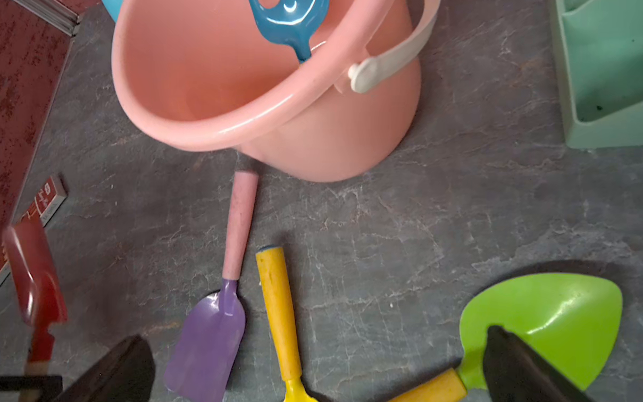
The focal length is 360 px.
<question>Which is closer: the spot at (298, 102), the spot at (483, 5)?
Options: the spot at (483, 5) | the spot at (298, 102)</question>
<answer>the spot at (298, 102)</answer>
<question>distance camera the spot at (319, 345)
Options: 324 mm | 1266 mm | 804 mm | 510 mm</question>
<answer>324 mm</answer>
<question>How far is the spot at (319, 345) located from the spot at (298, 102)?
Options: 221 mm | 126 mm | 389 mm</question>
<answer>221 mm</answer>
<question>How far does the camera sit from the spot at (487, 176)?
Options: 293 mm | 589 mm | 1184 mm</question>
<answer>293 mm</answer>
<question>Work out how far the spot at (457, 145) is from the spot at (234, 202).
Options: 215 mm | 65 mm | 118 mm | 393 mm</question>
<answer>215 mm</answer>
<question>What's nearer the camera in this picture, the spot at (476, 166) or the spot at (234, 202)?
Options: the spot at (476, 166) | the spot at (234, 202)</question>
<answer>the spot at (476, 166)</answer>
